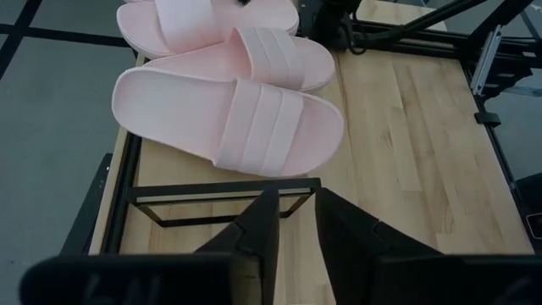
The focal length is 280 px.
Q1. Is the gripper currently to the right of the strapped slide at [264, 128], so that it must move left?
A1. Yes.

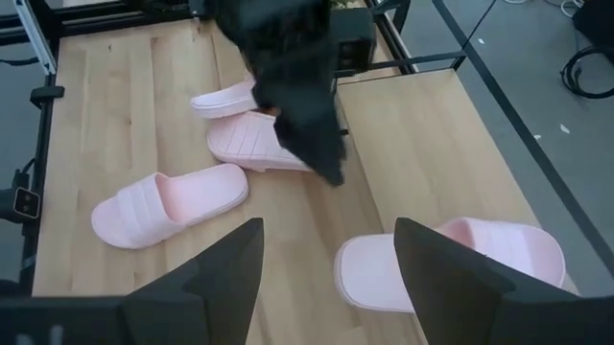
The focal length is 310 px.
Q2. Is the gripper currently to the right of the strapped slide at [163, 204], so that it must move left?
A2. Yes.

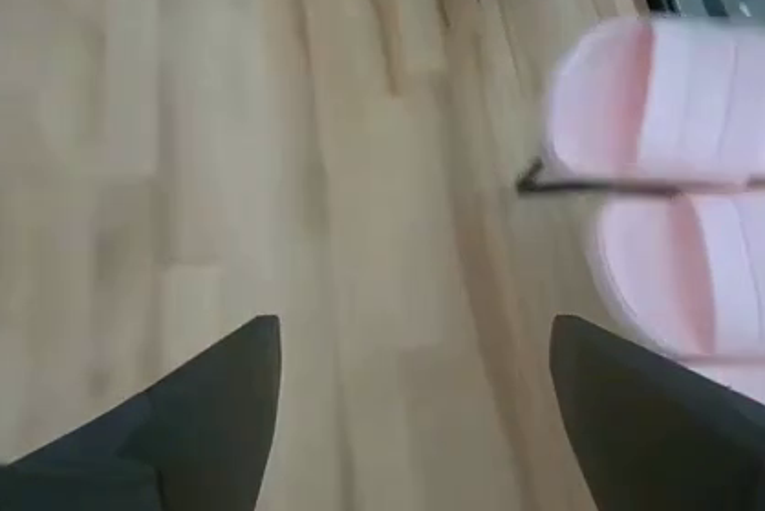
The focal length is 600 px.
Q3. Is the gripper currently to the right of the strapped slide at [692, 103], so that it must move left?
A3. No.

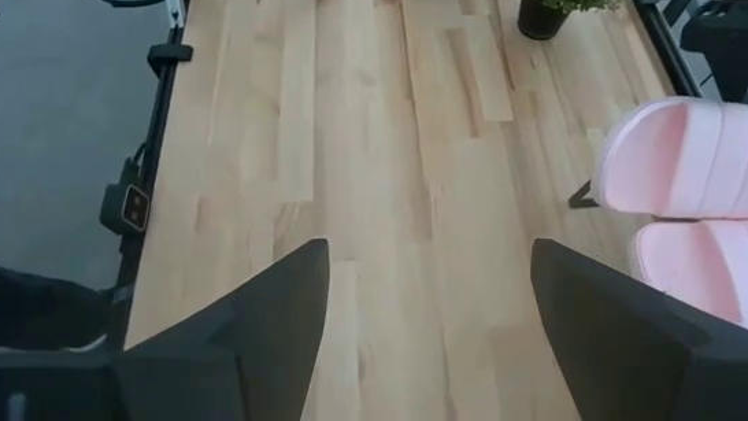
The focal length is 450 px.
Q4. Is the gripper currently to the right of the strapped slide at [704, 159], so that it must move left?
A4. No.

